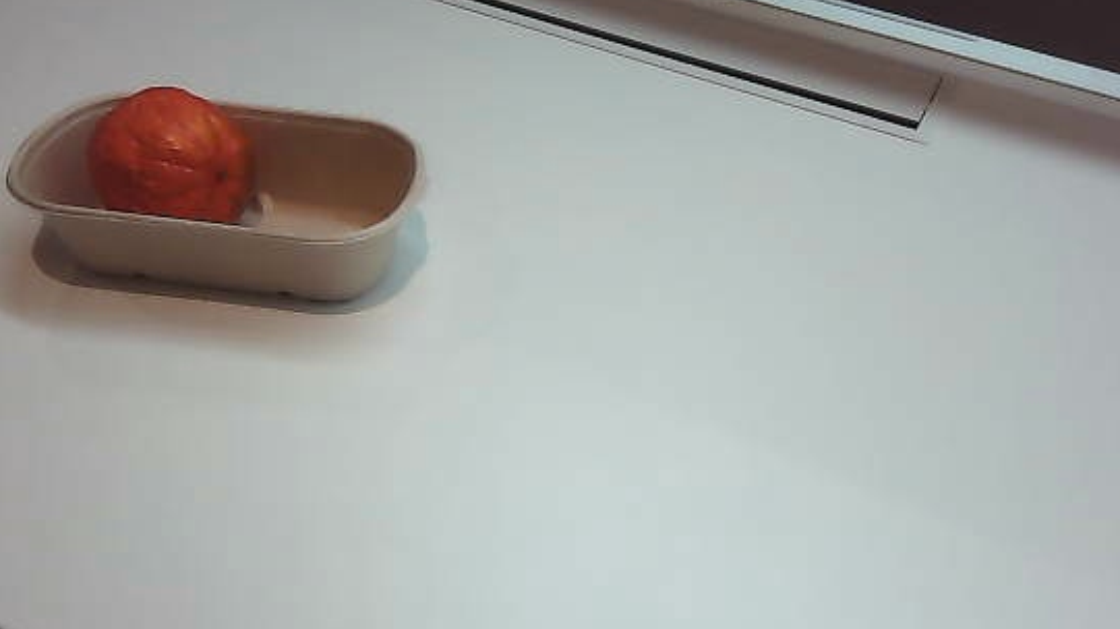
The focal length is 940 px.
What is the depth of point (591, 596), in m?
0.358
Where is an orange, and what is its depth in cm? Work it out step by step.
Position in the image: (166, 154)
Endpoints: (167, 215), (180, 90)
Apparent span = √((180 - 167)² + (215 - 90)²) = 126 px
True span ≈ 6.1 cm
Depth = focal length · true span / apparent span = 940 · 6.1 / 126 = 45.5 cm
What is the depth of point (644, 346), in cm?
46.4
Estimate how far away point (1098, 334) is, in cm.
50.1
